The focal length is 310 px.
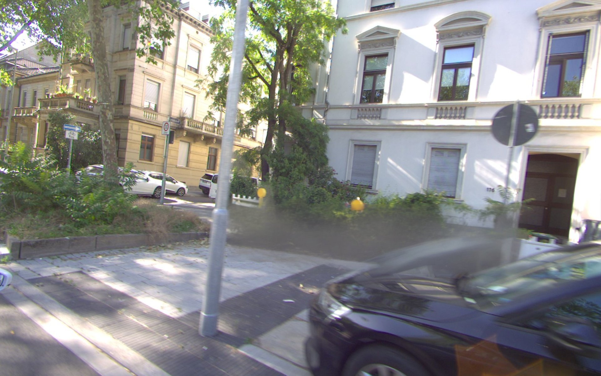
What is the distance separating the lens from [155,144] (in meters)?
24.3

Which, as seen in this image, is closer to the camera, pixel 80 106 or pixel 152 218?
pixel 152 218

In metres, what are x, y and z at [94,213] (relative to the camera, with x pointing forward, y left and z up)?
(6.07, 4.07, -0.33)

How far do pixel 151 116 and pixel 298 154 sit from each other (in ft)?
56.1

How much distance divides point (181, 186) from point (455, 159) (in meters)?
18.0

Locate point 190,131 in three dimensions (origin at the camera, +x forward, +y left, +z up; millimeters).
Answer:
(24992, 8997, 5031)

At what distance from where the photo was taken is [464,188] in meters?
11.3

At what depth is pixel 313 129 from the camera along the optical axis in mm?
12133

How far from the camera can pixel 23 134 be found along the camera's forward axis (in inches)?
1311

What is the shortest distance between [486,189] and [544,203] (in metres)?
3.42

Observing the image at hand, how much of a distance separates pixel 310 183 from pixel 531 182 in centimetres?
902

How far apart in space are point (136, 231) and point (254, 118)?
723cm

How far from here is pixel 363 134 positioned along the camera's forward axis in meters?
13.3

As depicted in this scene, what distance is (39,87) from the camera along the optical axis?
104 ft

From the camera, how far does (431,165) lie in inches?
473

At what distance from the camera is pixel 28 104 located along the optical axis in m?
32.9

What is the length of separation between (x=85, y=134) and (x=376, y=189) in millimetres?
19823

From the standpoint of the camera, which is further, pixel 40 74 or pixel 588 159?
pixel 40 74

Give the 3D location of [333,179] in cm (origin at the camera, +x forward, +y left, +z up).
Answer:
(1191, -122, 64)

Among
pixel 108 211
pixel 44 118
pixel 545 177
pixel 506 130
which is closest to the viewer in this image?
pixel 506 130

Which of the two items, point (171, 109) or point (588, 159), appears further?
point (171, 109)

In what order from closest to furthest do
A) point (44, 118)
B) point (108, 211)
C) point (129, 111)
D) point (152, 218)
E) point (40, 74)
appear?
1. point (108, 211)
2. point (152, 218)
3. point (129, 111)
4. point (44, 118)
5. point (40, 74)

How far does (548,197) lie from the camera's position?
12.3m
